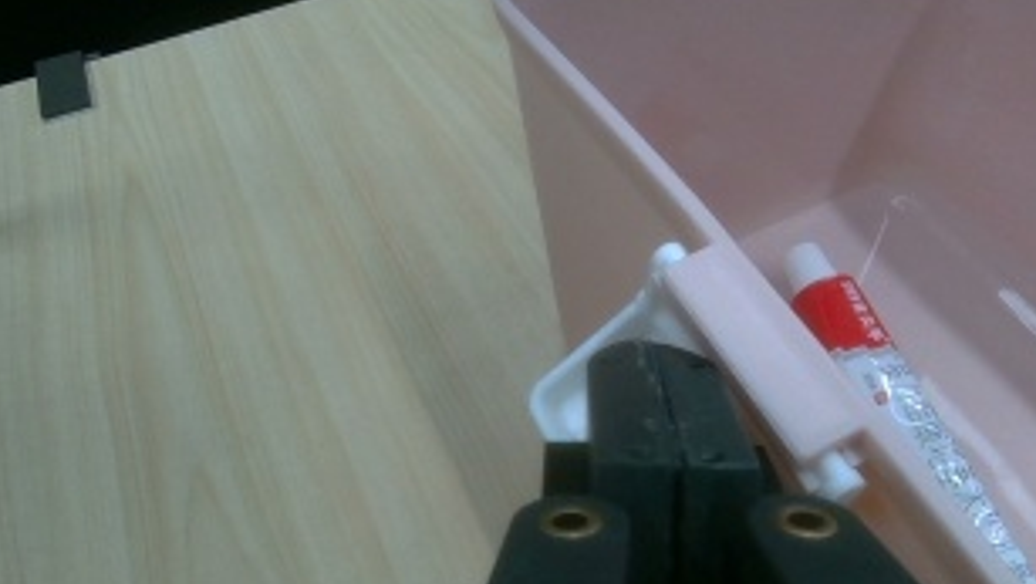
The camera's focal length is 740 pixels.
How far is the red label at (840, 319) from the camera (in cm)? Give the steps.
Real size ≈ 2.3 cm
Edges: (818, 284), (857, 346)
Size in the image = √((857 - 818)² + (346 - 284)²) = 73 px
Depth = focal length · real size / size in the image = 740 · 2.3 / 73 = 23.3 cm
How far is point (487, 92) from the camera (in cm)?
31.8
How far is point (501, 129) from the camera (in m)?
0.305
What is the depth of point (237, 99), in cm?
32.0
